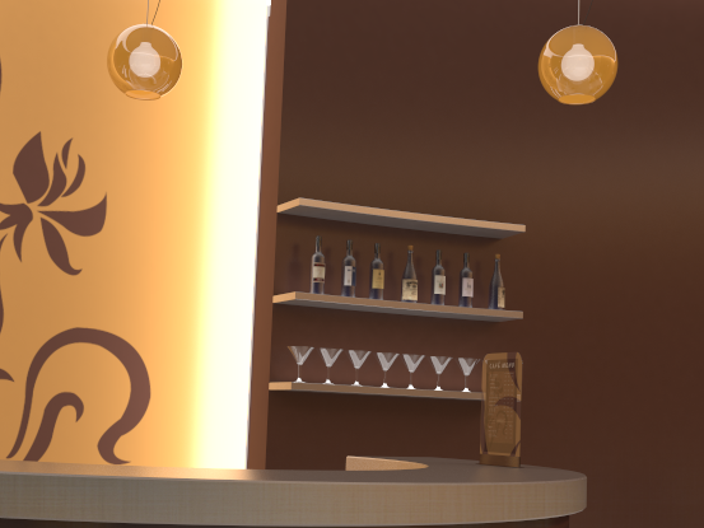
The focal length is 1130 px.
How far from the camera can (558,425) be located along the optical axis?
601 cm

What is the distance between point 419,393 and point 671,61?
247 cm

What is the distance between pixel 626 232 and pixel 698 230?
42 cm

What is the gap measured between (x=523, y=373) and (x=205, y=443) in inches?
68.7

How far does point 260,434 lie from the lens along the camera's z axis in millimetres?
5450

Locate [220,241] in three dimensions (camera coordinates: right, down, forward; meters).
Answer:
(-0.72, -0.12, 6.21)

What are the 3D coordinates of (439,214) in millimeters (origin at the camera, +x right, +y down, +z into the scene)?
(458, -257, 5934)

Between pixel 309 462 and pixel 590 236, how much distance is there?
2006 millimetres

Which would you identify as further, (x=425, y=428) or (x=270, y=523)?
(x=425, y=428)

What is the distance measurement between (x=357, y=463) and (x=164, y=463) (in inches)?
69.4

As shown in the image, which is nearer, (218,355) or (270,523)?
(270,523)

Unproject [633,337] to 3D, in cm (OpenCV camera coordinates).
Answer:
(153, 40, 618)

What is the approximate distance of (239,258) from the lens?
6.27 meters

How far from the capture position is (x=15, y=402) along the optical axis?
17.8ft

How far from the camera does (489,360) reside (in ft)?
13.9

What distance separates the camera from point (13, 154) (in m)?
5.55

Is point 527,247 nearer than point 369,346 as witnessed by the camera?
No

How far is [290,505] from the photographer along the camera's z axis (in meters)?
2.50

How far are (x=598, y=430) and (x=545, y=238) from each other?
1.07m

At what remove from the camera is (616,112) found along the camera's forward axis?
6327mm

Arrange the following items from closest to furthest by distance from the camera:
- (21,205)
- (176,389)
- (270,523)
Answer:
(270,523), (21,205), (176,389)

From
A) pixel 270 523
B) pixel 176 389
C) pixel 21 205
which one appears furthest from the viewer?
pixel 176 389

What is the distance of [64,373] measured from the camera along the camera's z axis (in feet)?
18.4
